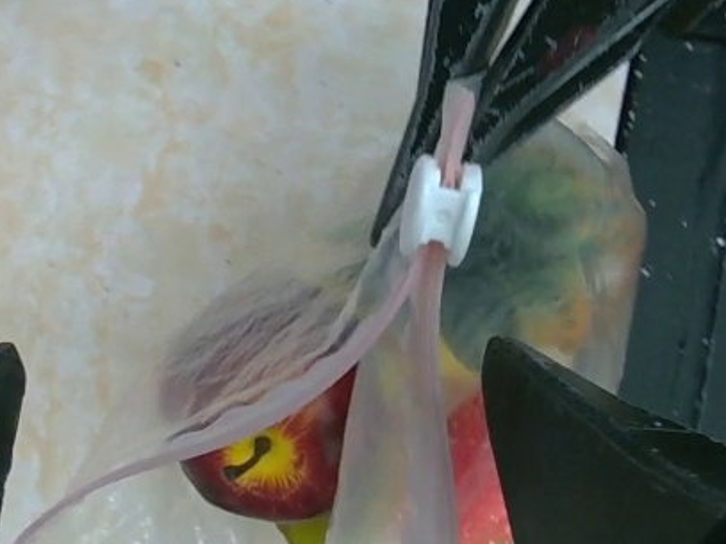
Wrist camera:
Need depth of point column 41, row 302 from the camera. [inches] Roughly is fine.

Approx. 17 inches

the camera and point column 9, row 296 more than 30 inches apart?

No

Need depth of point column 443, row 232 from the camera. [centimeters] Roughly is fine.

Approx. 15 centimeters

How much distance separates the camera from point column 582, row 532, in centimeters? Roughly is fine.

Approx. 10 centimeters

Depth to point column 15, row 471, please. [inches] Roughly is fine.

Approx. 17 inches

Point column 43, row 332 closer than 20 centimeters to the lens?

No

